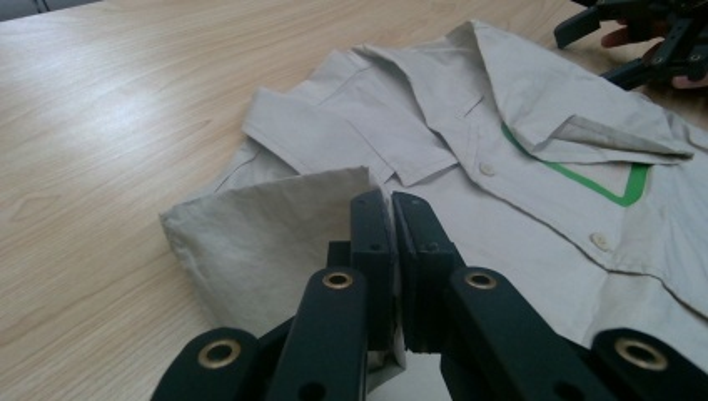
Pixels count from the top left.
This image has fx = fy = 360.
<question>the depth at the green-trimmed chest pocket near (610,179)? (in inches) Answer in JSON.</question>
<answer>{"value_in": 9.9}</answer>
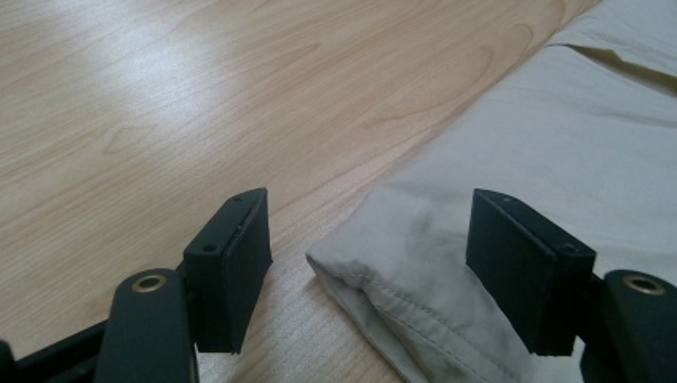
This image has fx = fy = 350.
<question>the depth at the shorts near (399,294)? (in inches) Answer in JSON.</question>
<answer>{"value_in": 3.7}</answer>
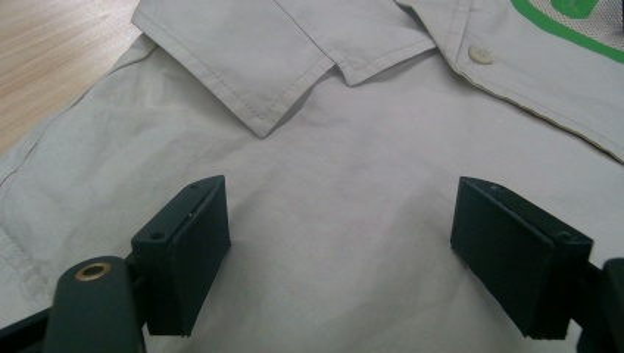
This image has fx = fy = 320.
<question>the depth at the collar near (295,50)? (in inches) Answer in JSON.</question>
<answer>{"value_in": 5.0}</answer>
